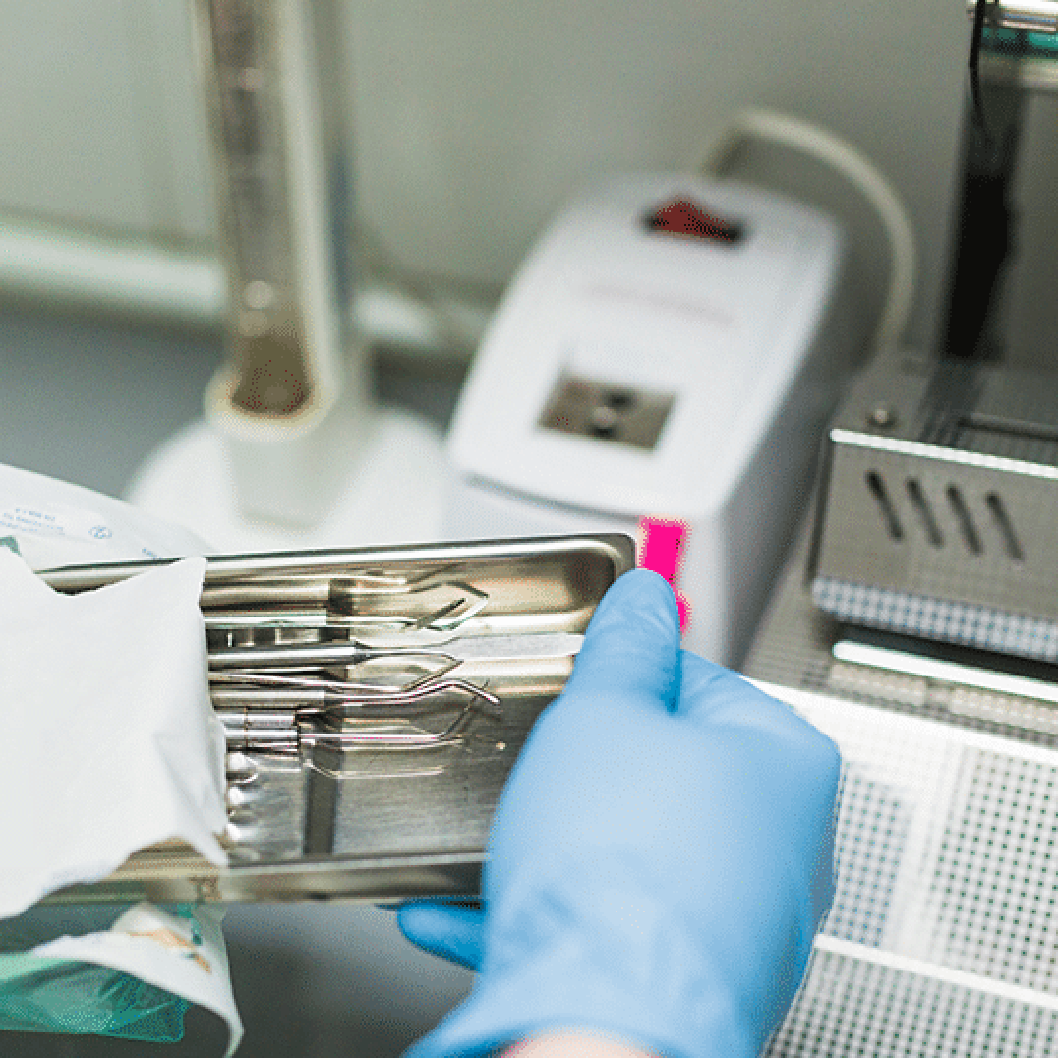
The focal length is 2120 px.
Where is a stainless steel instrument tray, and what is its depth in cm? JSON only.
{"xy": [370, 708], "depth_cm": 65.7}
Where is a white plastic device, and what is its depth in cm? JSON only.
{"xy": [663, 388], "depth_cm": 90.3}
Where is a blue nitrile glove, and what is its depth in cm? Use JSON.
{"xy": [636, 889], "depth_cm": 56.9}
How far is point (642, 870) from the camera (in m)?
0.57
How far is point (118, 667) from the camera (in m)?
0.62
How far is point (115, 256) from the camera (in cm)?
126.5
